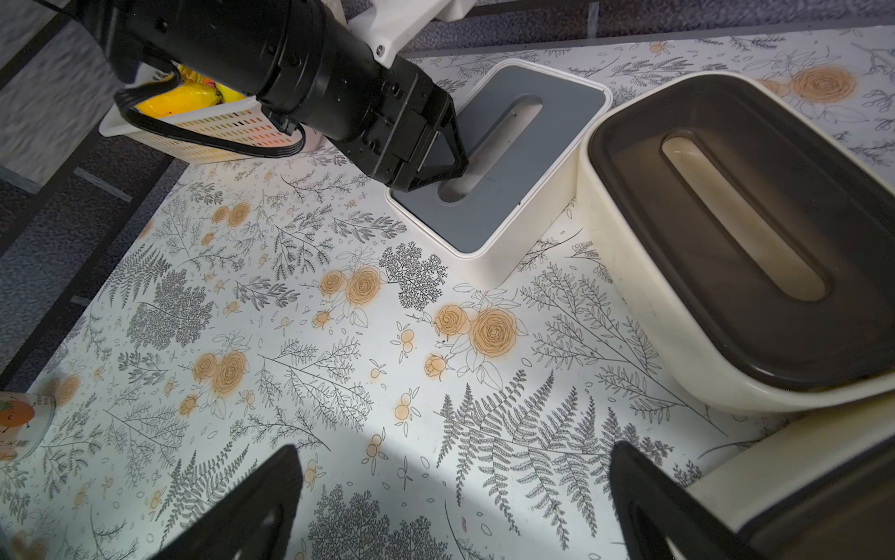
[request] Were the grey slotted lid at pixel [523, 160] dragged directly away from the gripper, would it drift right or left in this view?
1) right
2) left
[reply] 1) right
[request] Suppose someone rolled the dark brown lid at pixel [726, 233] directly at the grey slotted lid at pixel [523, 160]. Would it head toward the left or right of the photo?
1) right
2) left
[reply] 2) left
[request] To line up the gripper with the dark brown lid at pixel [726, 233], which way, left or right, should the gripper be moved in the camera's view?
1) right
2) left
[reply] 1) right
